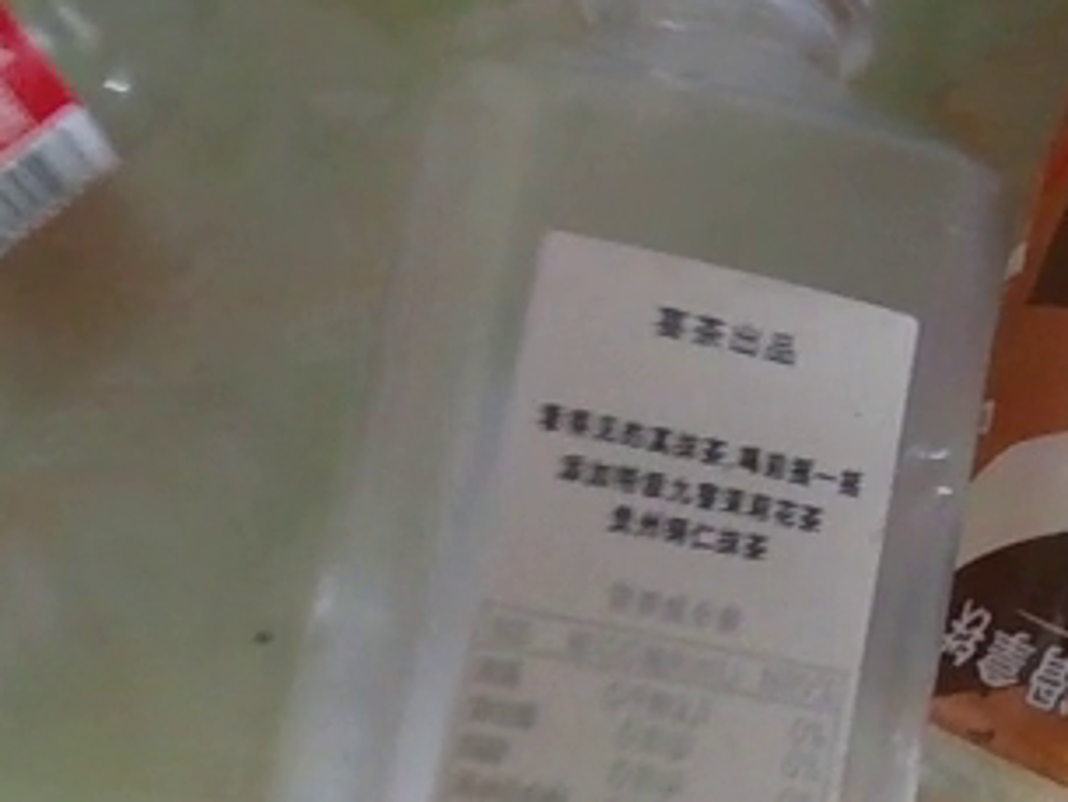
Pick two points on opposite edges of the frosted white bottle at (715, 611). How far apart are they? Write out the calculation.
True span ~ 5.2 cm
Endpoints: (336, 543), (932, 651)
Span in pixels = sqrt((932 - 336)**2 + (651 - 543)**2) = 606 px
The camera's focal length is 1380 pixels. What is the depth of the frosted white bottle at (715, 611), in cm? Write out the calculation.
Depth = focal length * true span / span in pixels = 1380 * 5.2 / 606 = 11.8 cm
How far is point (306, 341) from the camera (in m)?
0.166
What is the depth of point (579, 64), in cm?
12.5
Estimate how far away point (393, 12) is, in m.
0.170
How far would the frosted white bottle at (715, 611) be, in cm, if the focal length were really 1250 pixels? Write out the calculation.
Depth = focal length * true span / span in pixels = 1250 * 5.2 / 606 = 10.7 cm
